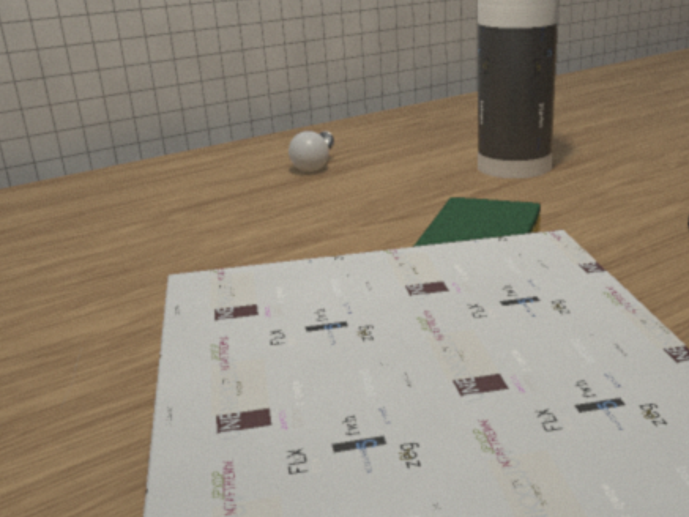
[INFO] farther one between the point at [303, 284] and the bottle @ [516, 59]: the bottle @ [516, 59]
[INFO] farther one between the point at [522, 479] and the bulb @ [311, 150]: the bulb @ [311, 150]
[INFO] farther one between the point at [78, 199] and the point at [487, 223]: the point at [78, 199]
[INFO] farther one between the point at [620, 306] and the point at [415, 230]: the point at [415, 230]
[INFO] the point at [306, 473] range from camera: 261 millimetres
